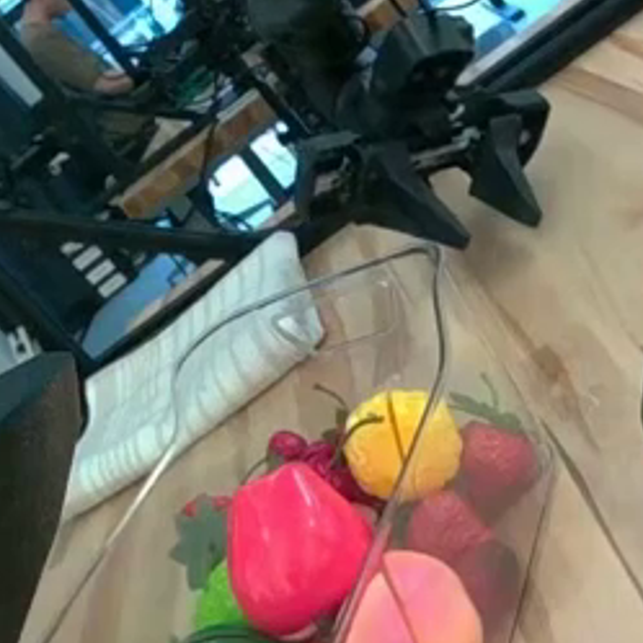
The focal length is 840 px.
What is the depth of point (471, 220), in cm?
61.2
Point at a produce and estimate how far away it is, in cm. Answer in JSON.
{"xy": [300, 535], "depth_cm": 30.6}
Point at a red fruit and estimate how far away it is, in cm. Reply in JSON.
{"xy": [445, 522], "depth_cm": 33.1}
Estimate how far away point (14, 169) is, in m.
2.01
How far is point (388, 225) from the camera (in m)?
0.53
